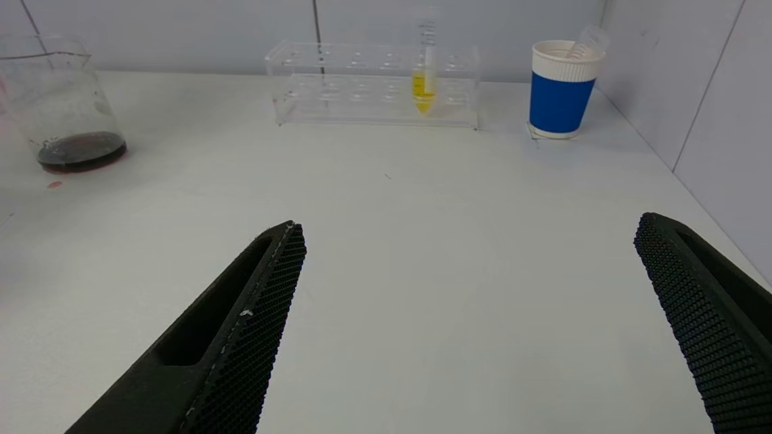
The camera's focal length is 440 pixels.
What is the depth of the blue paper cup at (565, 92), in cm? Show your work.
Physical size ≈ 11.1 cm
Opposite edges: (563, 138), (568, 40)
Size in the image = sqrt((568 - 563)^2 + (138 - 40)^2) = 98 px
Depth = focal length * physical size / size in the image = 440 * 11.1 / 98 = 49.8 cm
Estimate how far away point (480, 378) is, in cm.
25.1
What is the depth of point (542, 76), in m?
0.467
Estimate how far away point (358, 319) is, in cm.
28.3
